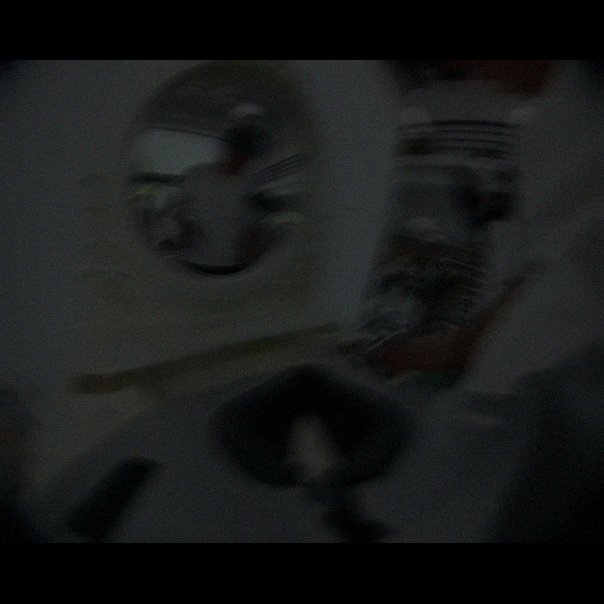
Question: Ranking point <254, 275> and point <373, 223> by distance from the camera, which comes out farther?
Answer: Point <373, 223> is the more distant one.

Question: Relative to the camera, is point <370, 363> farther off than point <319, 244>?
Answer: No.

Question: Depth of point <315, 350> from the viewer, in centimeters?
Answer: 44.9 cm.

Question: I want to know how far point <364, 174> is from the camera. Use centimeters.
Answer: Somewhere near 56.6 cm.

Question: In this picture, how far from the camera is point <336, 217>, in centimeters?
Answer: Estimated at 54.8 cm.

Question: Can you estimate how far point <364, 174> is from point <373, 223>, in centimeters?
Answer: Estimated: 25.8 cm.

